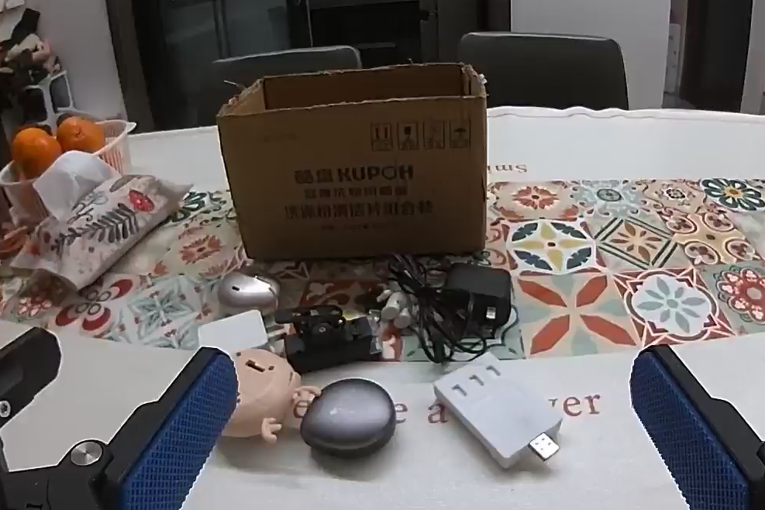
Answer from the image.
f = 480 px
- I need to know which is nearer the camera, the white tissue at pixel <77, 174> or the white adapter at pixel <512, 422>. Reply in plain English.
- Between the white tissue at pixel <77, 174> and the white adapter at pixel <512, 422>, the one closer to the camera is the white adapter.
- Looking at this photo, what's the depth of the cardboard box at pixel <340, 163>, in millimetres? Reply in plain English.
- The camera sees the cardboard box at pixel <340, 163> at a depth of 390 mm.
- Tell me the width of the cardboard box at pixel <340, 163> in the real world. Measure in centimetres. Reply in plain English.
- The cardboard box at pixel <340, 163> is roughly 22.2 cm across.
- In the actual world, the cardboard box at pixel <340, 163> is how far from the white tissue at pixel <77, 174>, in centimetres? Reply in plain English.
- The real-world distance between the cardboard box at pixel <340, 163> and the white tissue at pixel <77, 174> is approximately 32.5 cm.
